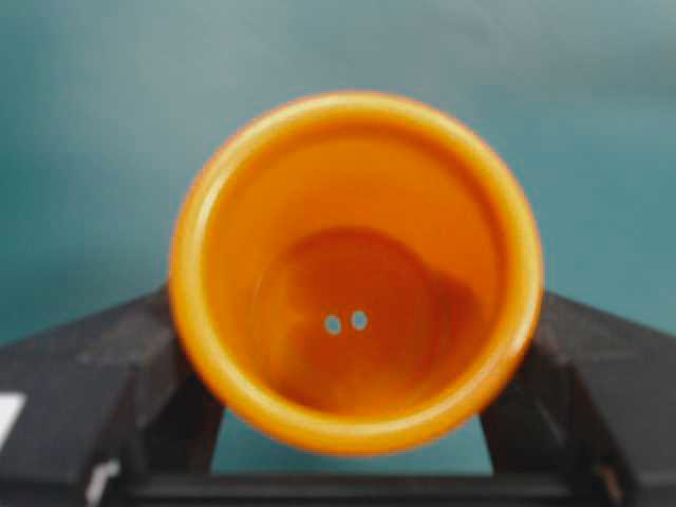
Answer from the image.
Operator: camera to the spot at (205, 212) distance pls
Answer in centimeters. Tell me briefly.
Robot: Looking through the camera, the spot at (205, 212) is about 10.0 centimeters away.
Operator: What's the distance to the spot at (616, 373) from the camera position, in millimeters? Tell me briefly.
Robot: In camera coordinates, the spot at (616, 373) has a depth of 84 millimeters.
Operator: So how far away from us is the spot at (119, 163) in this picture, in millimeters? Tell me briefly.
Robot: Measured from the camera, the spot at (119, 163) is 227 millimeters away.
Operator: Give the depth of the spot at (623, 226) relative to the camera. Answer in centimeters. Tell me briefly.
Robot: Looking through the camera, the spot at (623, 226) is about 23.0 centimeters away.
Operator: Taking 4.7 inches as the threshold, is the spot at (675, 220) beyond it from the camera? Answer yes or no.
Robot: yes
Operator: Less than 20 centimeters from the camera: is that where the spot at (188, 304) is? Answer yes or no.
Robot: yes
